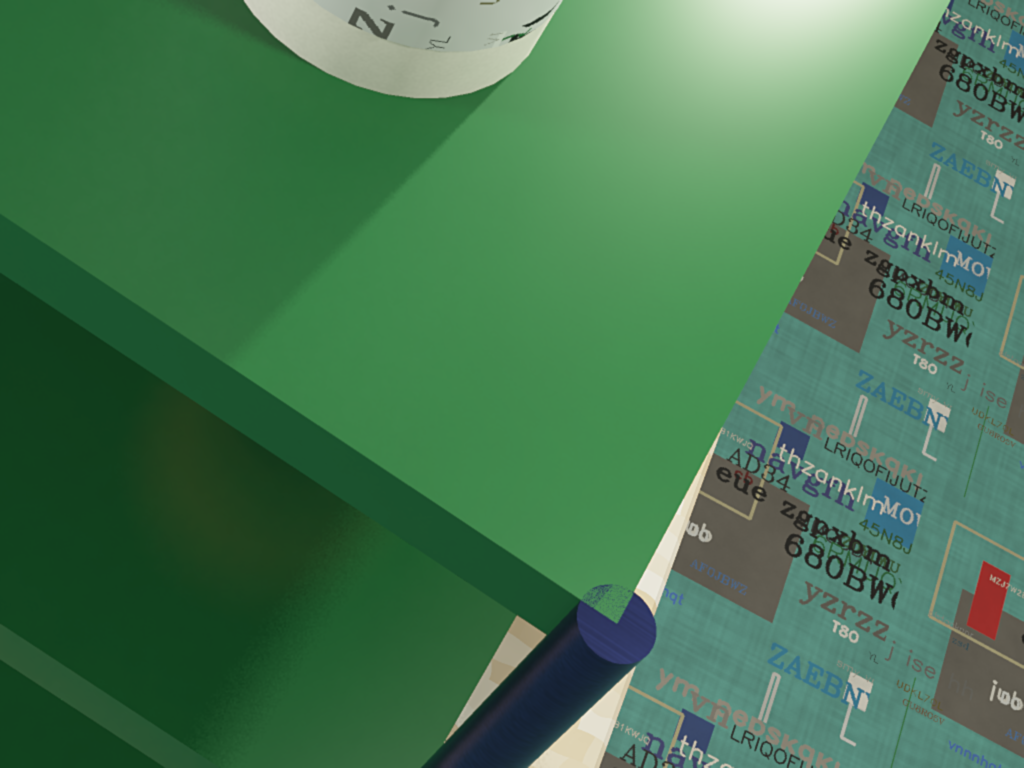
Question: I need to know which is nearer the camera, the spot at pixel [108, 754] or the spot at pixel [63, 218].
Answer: The spot at pixel [63, 218]

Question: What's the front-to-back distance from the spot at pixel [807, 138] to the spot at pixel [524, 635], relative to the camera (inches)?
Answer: 10.1 inches

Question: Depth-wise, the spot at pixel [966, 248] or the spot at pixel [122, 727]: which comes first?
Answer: The spot at pixel [122, 727]

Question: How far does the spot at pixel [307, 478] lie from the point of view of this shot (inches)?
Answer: 21.3 inches

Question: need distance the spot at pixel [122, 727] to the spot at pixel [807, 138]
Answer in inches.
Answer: 7.9 inches

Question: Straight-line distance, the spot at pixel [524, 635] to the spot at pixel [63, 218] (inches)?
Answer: 14.2 inches

